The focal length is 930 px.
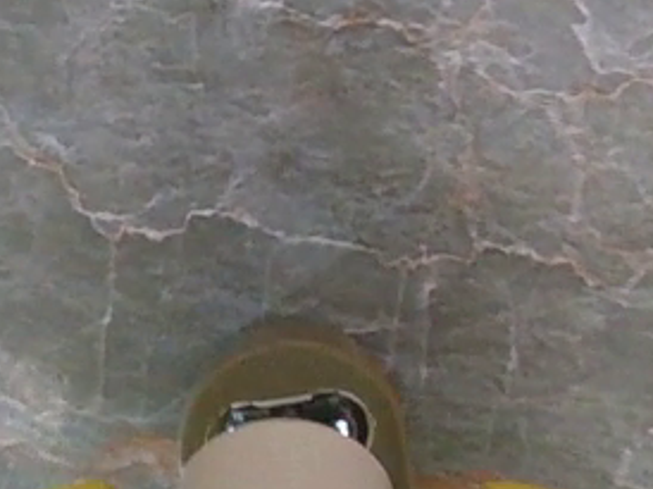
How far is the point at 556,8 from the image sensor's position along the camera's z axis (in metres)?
0.108

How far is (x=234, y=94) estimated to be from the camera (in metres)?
0.109

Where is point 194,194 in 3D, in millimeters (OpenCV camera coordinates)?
(-16, -6, 112)

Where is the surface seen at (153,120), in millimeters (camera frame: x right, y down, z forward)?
(-21, -15, 110)

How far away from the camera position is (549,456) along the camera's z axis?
121 mm

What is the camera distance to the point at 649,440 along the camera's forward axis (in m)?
0.120

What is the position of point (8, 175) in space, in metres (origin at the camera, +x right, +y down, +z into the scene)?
(-0.039, -0.008, 0.111)

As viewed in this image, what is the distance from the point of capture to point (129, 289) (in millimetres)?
115

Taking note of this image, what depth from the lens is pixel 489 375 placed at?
0.118 m

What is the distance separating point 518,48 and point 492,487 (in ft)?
0.164

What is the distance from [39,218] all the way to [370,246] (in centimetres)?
4.0

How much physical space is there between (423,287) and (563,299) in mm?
17

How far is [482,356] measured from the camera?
11.7cm

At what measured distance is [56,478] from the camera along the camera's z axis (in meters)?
0.120

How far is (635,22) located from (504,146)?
21 mm

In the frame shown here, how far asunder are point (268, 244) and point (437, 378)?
2.7 cm

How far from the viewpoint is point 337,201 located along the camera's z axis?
0.369 feet

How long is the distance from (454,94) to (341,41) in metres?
0.015
